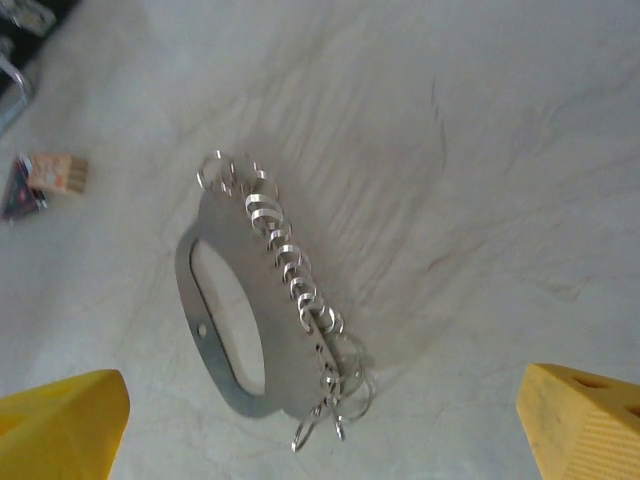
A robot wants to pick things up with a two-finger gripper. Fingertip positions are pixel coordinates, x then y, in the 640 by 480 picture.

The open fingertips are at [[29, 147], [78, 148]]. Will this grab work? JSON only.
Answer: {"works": false, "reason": "slips"}

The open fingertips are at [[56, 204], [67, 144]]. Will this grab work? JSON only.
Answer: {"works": true}

